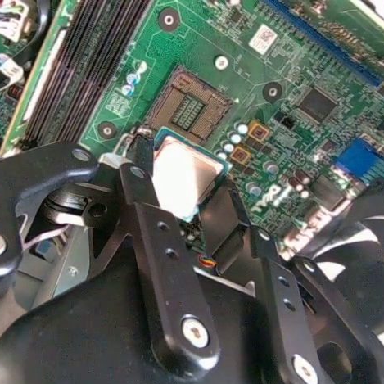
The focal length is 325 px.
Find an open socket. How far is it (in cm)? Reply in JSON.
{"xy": [189, 104], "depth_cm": 20.2}
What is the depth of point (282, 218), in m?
0.245
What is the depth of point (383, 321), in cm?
13.5
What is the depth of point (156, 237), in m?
0.082
